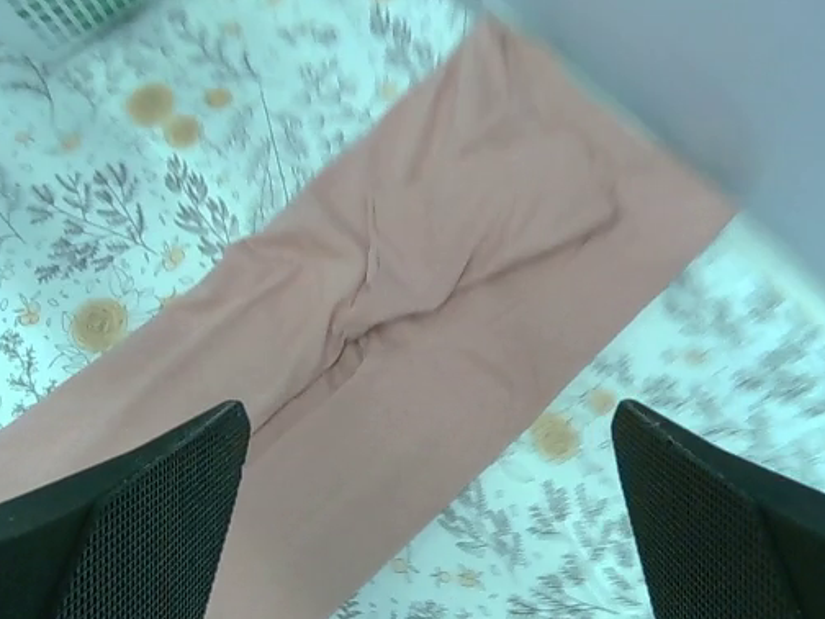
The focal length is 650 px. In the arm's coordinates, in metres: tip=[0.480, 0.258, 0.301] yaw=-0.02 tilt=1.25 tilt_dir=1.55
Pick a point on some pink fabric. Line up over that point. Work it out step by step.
Pink fabric: at (460, 262)
Going straight down, the gripper lands at: (434, 520)
Error right in the picture: about 0.017 m
Error up in the picture: about 0.166 m
Picture right, in the arm's axes = (cos(yaw), sin(yaw)) = (cos(-0.02), sin(-0.02)) = (1.000, -0.020)
Picture up, in the arm's axes = (-sin(yaw), cos(yaw)) = (0.020, 1.000)
Move = error right * picture right + error up * picture up = 0.017 * (1.000, -0.020) + 0.166 * (0.020, 1.000) = (0.020, 0.166) m
Goal = tip + move = (0.480, 0.258) + (0.020, 0.166) = (0.500, 0.424) m
Distance to move = sqrt(0.020^2 + 0.166^2) = 0.167 m
Lined up before moving (within 0.02 m)? 0.167 >= 0.02, so no
